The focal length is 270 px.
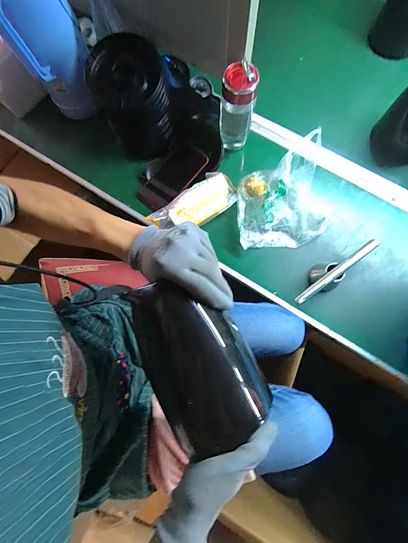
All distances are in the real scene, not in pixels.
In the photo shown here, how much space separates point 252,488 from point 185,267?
0.685 meters

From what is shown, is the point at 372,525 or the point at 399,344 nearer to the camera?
the point at 399,344

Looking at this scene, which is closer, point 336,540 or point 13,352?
point 13,352

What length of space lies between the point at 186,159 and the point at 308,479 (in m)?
0.921

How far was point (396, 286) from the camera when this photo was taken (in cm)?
57.7

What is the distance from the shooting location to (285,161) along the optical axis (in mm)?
532

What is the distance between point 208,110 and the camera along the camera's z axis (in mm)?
653

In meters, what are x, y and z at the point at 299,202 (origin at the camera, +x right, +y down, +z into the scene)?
(0.204, -0.149, 0.578)

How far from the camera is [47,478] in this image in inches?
9.67

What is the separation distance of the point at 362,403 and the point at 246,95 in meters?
0.890

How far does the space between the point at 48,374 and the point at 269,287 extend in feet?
1.442

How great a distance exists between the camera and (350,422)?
80.6 cm

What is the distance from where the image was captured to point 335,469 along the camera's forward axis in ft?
2.480

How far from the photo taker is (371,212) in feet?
2.021

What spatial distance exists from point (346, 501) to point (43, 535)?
78.5cm

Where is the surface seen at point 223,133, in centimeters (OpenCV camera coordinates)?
(4.5, -32.1, 62.5)

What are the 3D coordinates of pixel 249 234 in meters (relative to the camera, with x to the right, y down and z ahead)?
(0.098, -0.079, 0.578)

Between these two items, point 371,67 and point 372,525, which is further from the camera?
point 371,67

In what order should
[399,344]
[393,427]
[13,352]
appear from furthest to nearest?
[393,427], [399,344], [13,352]

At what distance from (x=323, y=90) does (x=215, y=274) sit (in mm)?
921

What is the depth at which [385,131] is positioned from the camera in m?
0.625

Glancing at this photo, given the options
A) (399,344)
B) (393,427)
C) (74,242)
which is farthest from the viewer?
(393,427)

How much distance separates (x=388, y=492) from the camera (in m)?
0.672
